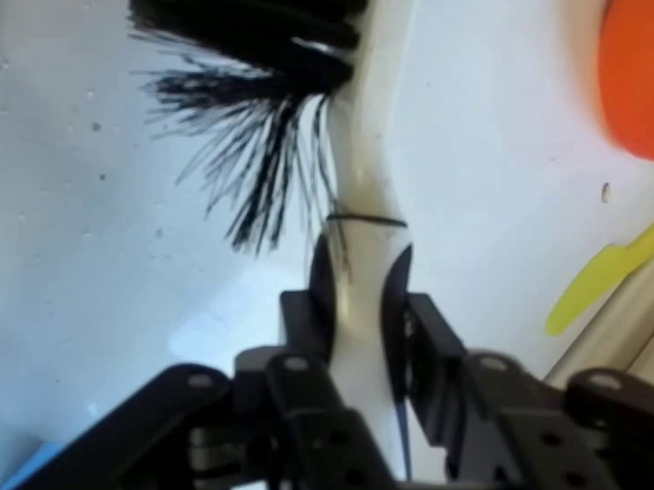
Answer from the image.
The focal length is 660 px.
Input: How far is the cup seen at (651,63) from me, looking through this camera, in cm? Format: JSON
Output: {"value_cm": 31.9}
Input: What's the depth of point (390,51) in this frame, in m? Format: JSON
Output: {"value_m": 0.166}
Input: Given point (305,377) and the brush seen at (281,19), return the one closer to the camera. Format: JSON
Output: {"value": "point (305,377)"}
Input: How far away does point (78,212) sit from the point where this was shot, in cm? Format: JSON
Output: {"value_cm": 18.2}
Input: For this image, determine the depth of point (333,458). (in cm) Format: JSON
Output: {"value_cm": 9.2}
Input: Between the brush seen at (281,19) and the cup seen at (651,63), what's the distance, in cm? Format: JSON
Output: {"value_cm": 22.3}
